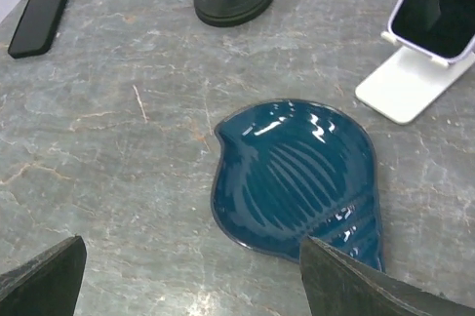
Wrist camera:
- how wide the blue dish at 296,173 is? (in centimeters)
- 14.6 cm.
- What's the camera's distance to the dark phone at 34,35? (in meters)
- 0.602 m.
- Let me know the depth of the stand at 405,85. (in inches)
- 15.3 in.
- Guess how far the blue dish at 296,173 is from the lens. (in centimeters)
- 37.6 cm.
